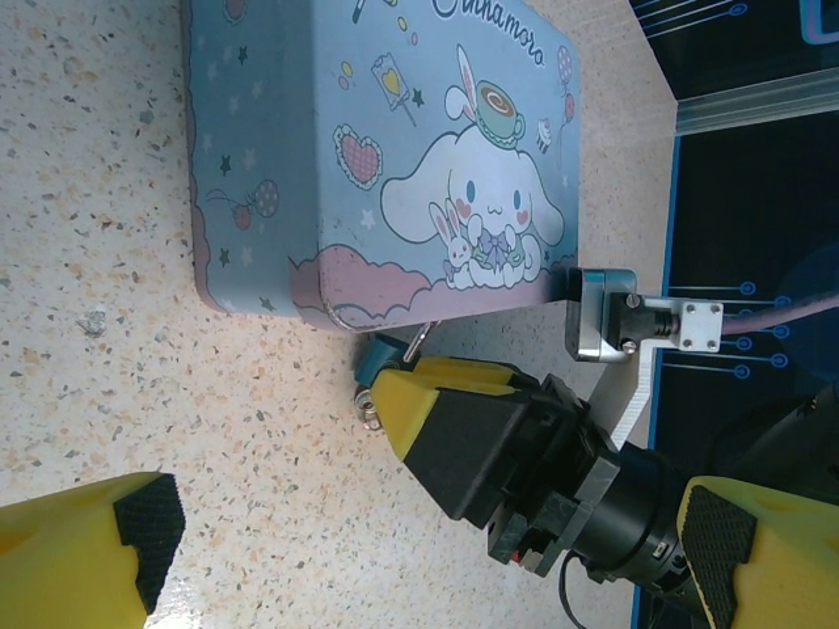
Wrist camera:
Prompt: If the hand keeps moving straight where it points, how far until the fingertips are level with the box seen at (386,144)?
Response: 9 centimeters

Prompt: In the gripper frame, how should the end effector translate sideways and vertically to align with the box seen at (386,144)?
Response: 1 centimeter to the left / 5 centimeters up

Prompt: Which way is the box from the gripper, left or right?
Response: Left

